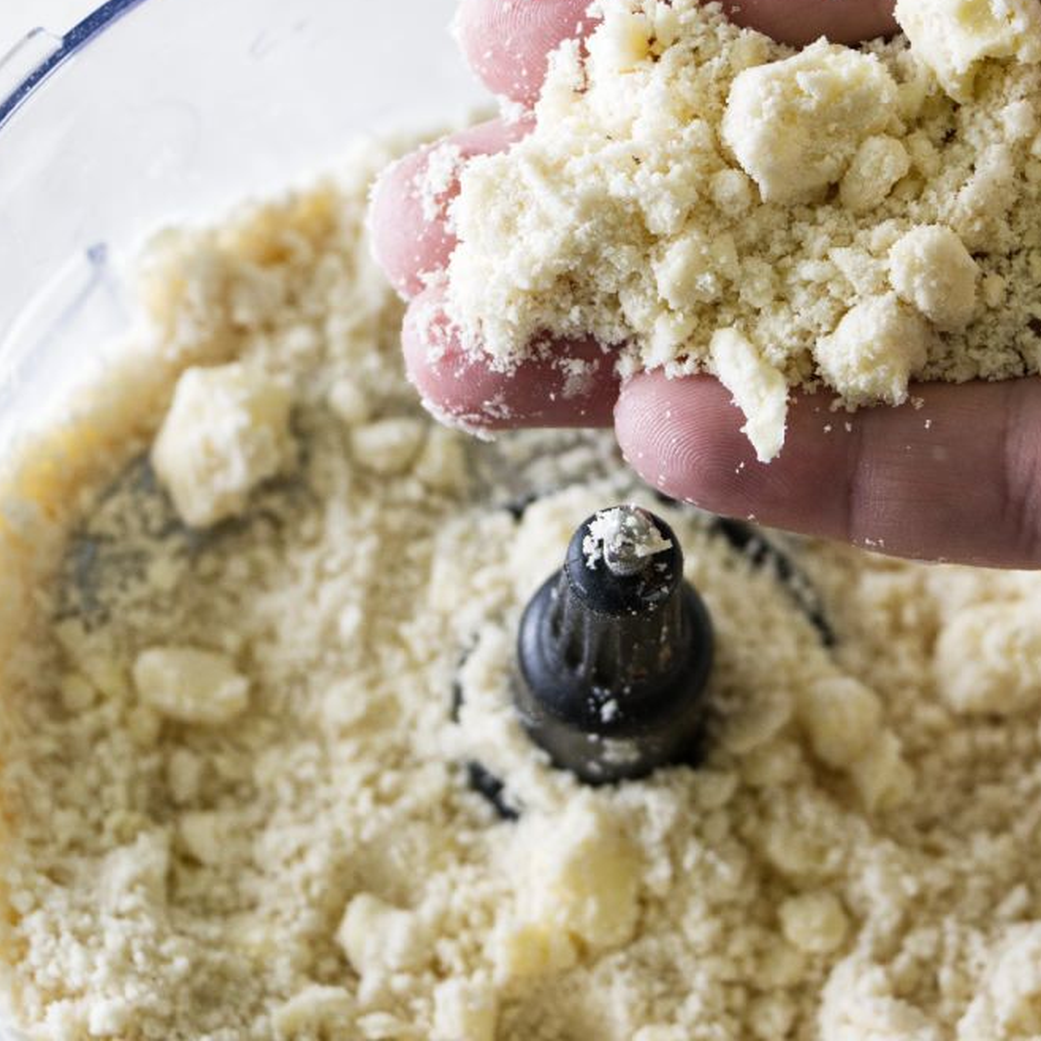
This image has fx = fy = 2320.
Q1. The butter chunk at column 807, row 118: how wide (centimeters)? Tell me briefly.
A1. 1.7 centimetres or so.

